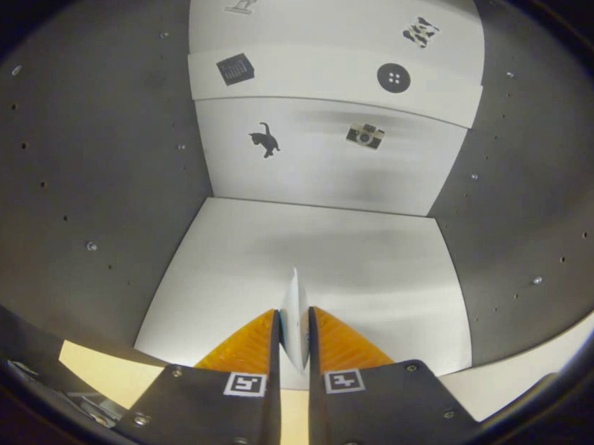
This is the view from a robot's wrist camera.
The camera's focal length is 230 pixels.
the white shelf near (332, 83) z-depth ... 20.7 cm
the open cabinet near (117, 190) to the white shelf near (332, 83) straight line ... 23.6 cm
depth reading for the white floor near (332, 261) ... 24.9 cm
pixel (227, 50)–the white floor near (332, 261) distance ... 29.6 cm
